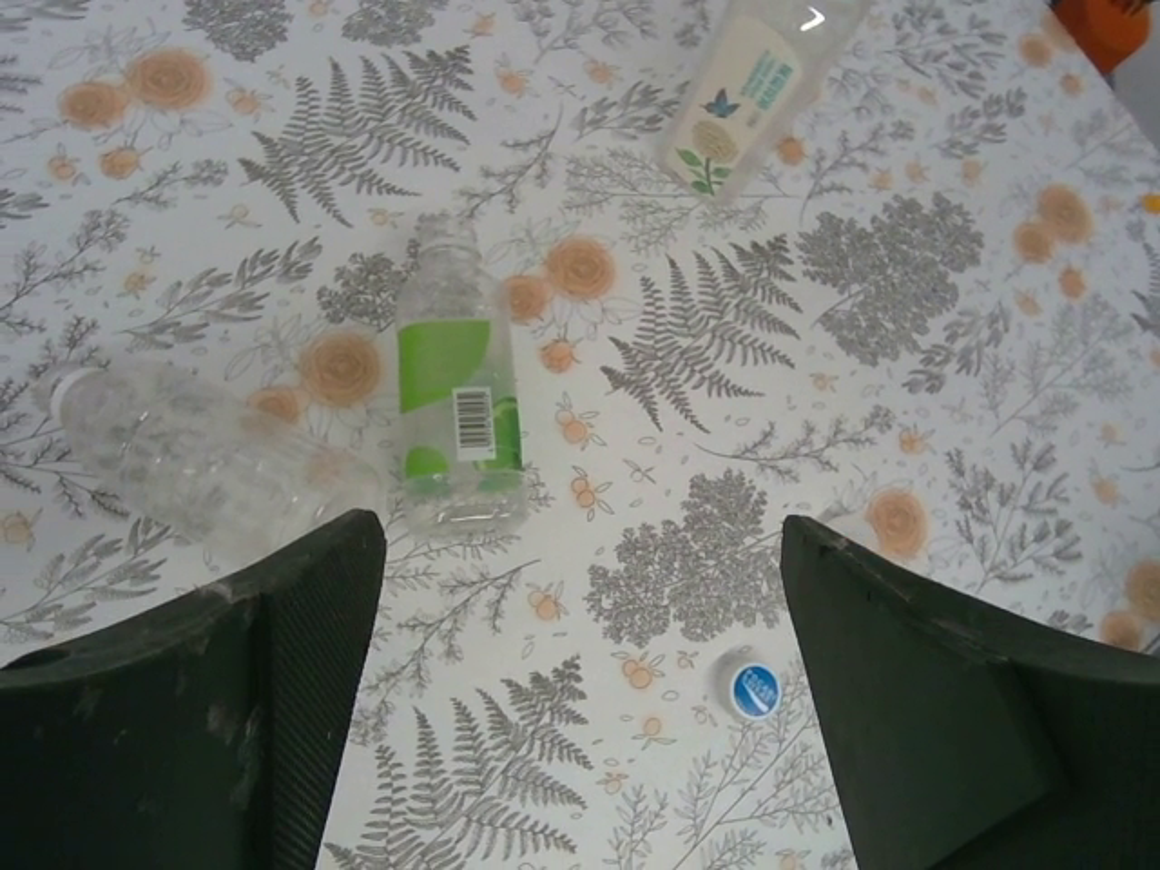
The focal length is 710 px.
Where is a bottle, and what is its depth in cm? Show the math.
Position in the image: (461, 457)
Opposite edges: (399, 379), (511, 369)
Apparent span = √((511 − 399)² + (379 − 369)²) = 112 px
Real span ≈ 5.2 cm
Distance from the camera = focal length × real span / apparent span = 710 × 5.2 / 112 = 33.0 cm
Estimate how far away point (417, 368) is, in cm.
32.3
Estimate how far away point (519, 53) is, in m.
0.445
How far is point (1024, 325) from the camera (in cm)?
47.2
